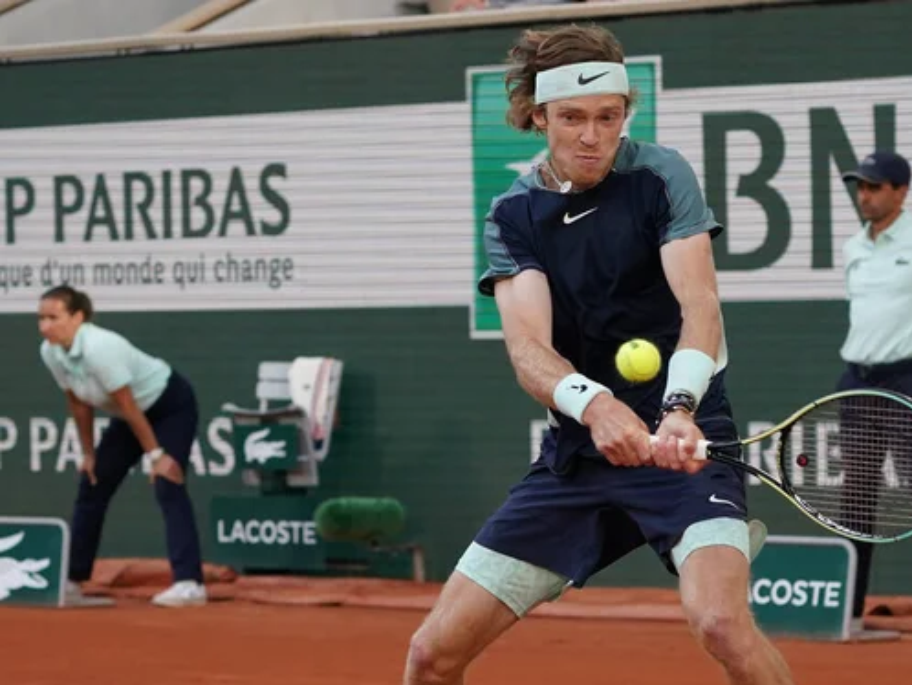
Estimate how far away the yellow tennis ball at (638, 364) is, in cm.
946.9
